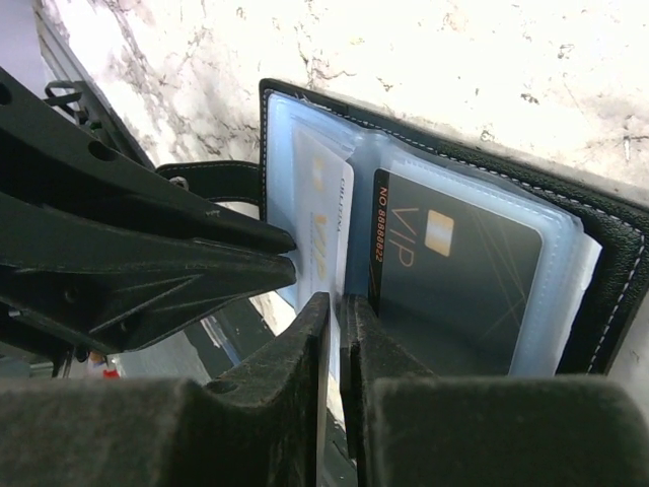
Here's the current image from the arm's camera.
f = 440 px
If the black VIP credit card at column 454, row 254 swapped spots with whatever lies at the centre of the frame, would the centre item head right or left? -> right
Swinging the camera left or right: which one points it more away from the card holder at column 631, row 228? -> left
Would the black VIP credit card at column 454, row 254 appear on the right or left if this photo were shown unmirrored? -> right
